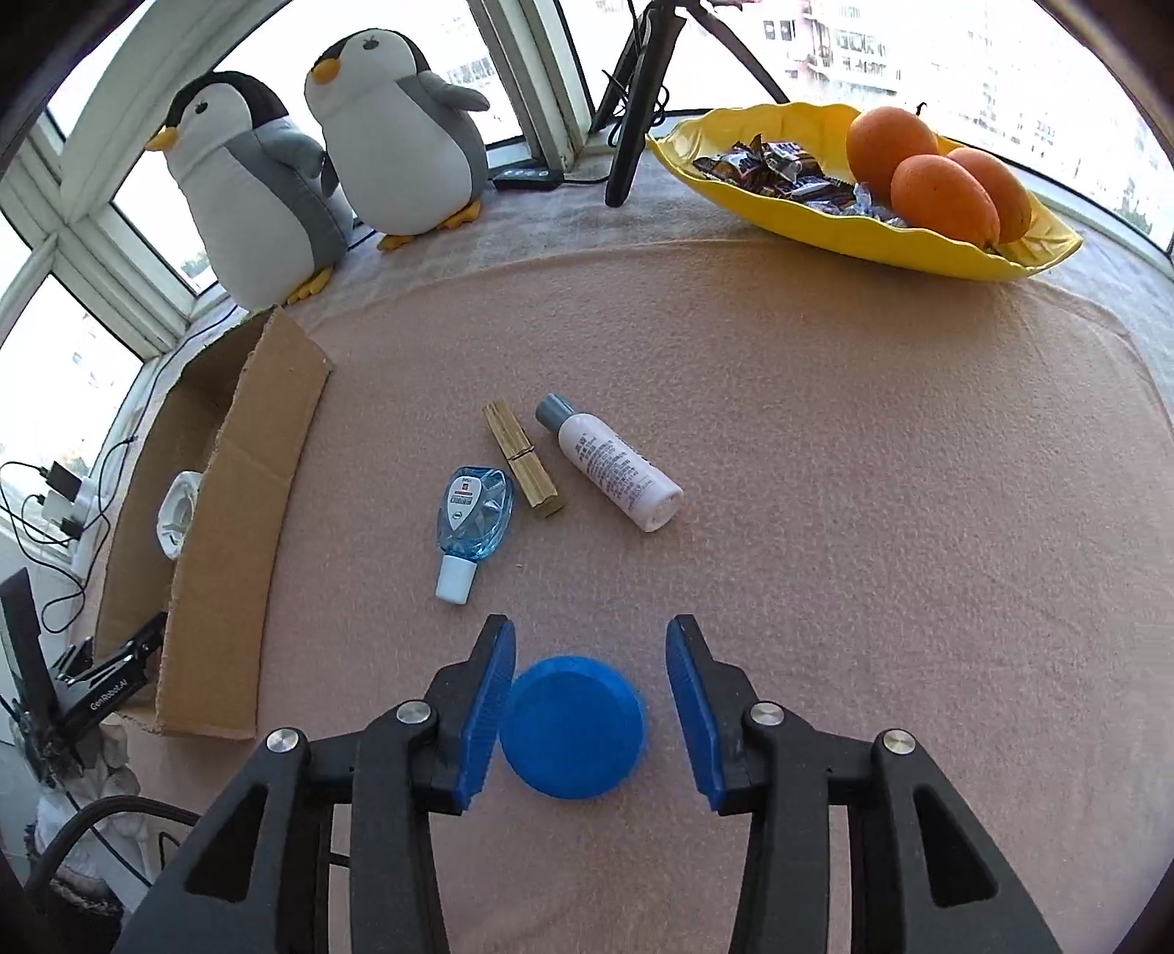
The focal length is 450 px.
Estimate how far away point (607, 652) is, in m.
0.153
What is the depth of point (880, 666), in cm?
12.5
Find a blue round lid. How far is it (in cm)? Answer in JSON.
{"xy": [574, 725], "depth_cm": 13.1}
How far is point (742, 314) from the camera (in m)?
0.200
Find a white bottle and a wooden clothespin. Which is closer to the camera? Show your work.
White bottle: at (613, 464), depth ≈ 16.0 cm
Wooden clothespin: at (523, 459), depth ≈ 18.0 cm
Compare the depths: 16.0 < 18.0
Closer to the camera: white bottle
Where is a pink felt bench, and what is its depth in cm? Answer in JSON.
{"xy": [844, 456], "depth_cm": 15.9}
